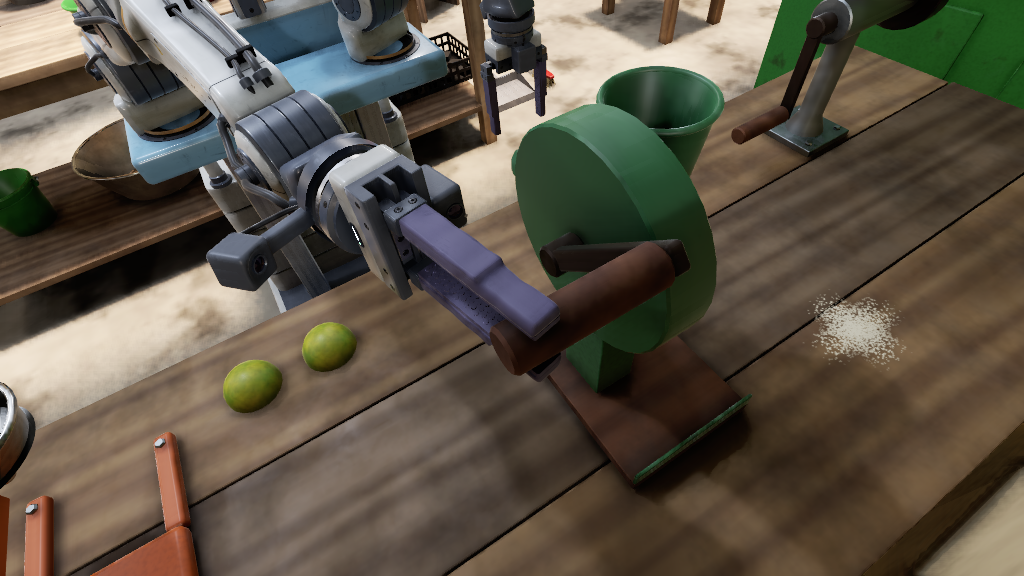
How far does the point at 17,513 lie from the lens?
540mm

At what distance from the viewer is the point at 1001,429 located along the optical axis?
0.516 meters

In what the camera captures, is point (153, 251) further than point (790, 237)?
Yes

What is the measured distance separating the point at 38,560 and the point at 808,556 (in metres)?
0.751

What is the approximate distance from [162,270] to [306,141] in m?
1.979

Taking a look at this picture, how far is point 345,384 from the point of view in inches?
24.00

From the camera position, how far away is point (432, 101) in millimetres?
2143

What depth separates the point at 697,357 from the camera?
0.579 metres

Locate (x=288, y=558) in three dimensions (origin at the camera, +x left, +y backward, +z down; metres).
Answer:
(0.223, -0.491, 0.270)

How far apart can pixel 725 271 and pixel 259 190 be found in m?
0.580

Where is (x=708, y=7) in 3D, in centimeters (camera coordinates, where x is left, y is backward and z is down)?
(-117.6, -294.7, -167.9)

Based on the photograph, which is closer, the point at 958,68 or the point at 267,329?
the point at 267,329

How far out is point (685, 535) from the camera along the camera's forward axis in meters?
0.477

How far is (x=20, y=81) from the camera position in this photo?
4.136ft

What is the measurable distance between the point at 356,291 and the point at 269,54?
1.744 feet

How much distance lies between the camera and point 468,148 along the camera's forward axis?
2.244 metres

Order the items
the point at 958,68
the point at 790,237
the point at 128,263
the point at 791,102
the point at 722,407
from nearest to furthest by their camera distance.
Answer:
the point at 722,407 → the point at 790,237 → the point at 791,102 → the point at 958,68 → the point at 128,263

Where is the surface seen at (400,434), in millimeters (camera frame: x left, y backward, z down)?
(128, -563, 168)

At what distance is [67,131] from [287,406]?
3.060m

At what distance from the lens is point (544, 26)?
2956 mm

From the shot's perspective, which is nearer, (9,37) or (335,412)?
(335,412)

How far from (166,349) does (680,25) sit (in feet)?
9.776

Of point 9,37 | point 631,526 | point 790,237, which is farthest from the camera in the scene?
point 9,37
